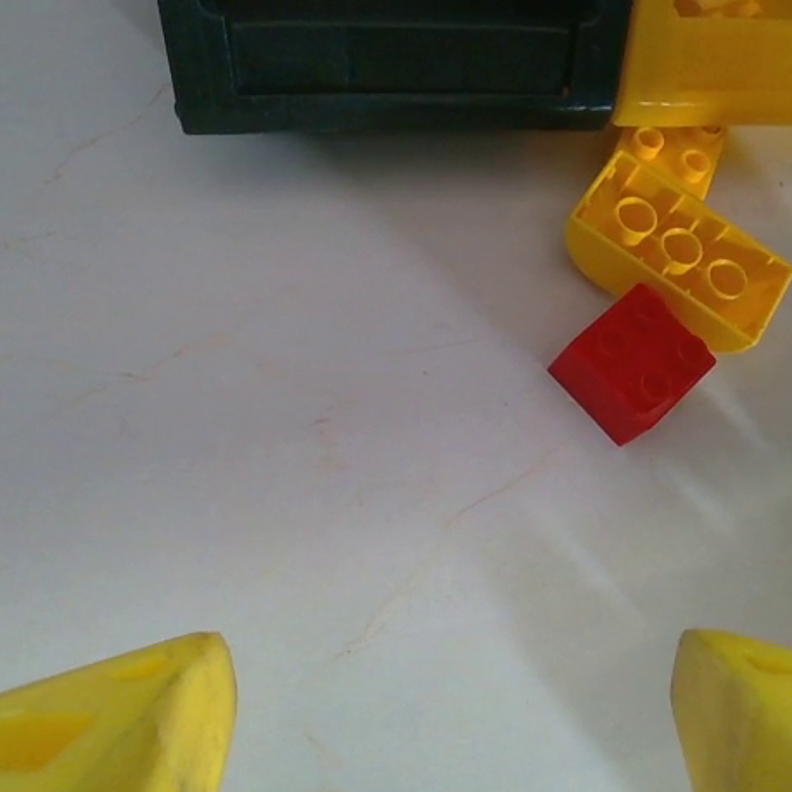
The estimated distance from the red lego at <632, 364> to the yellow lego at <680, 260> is 3.9 cm.
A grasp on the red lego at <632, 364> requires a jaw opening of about 3.5 cm.
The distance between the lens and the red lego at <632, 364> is 18.3 cm.
